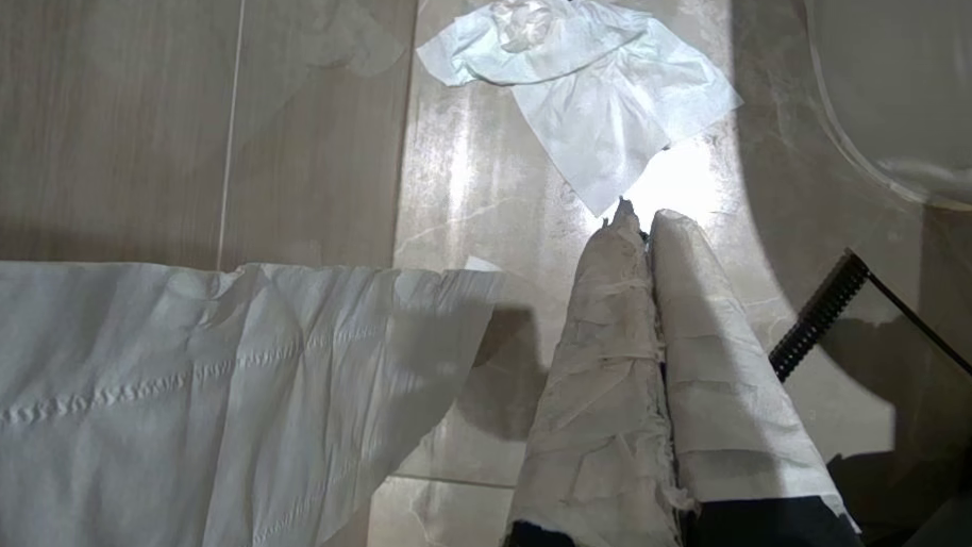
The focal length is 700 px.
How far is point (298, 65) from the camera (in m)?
0.406
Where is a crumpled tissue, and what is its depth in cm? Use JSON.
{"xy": [579, 85], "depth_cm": 61.1}
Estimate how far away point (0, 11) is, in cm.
19.9
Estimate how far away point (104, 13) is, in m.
0.242
